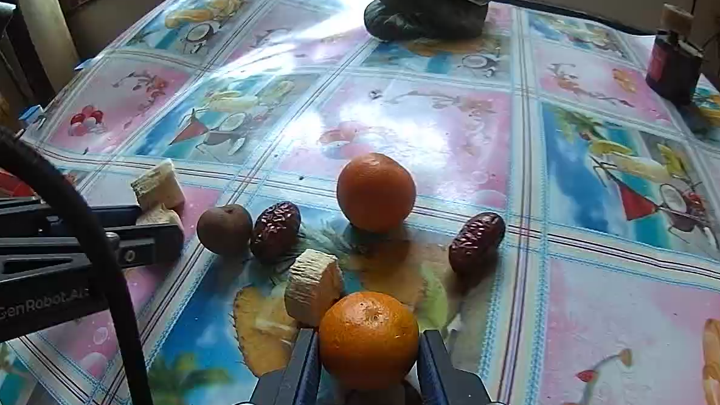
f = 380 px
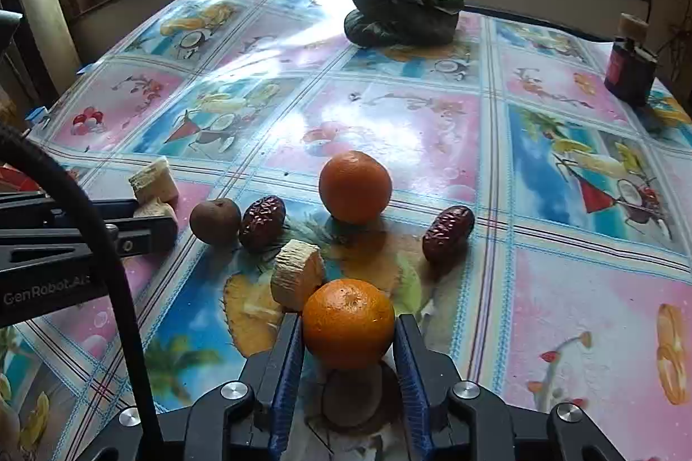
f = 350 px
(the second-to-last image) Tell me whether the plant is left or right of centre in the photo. left
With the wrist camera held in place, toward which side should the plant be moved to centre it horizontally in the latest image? right
